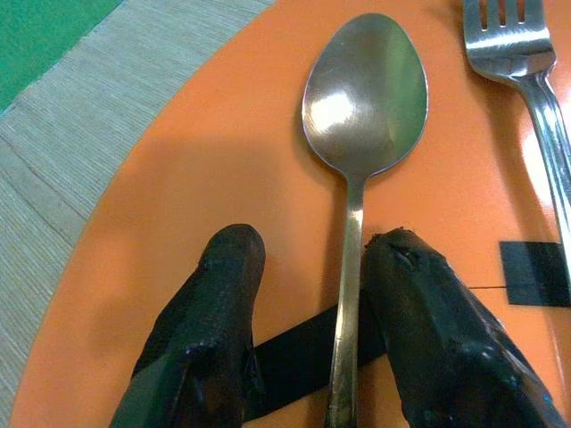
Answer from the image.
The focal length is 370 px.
How far does the surface at (483, 77) lie from the point of view of this shot? A rough figure will do. Write numbers in words. Twelve centimetres.
What's the straight distance from the surface at (384, 133) over to the surface at (520, 215)? A rough figure will do. Write numbers in words. Four centimetres.
Looking at this photo, what's the depth of the spoon at (361, 134)? A rough figure will do. Write numbers in words. Eleven centimetres.
